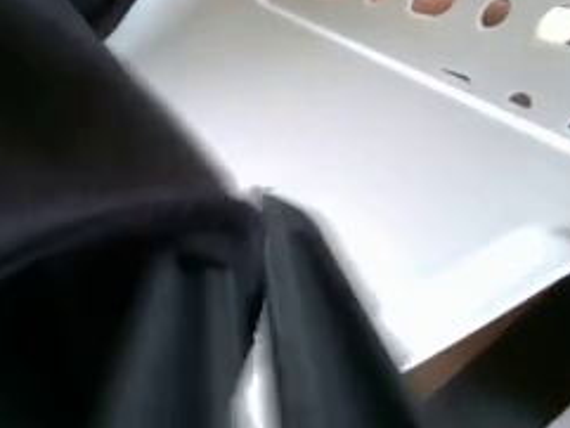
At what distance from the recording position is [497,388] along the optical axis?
0.67 meters

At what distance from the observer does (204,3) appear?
454mm

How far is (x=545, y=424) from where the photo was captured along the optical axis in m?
0.63

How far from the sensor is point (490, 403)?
662 millimetres
